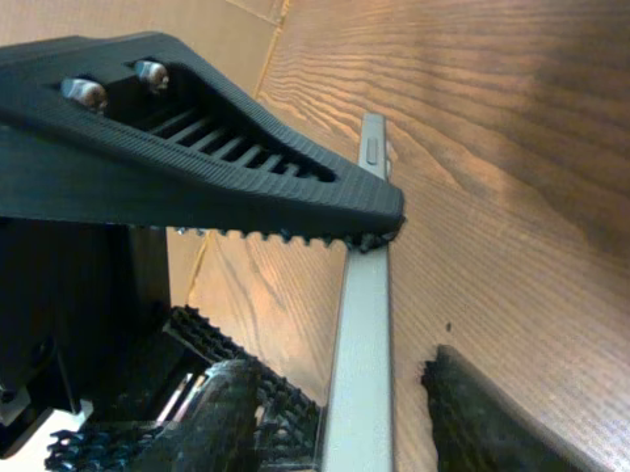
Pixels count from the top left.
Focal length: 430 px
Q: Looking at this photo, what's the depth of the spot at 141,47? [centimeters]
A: 9.7 cm.
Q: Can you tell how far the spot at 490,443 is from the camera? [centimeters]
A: 6.2 cm.
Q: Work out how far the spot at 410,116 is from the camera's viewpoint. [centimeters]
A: 31.6 cm.
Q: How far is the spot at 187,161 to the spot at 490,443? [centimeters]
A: 6.6 cm.
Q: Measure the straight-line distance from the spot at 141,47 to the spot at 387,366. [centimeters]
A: 8.6 cm.
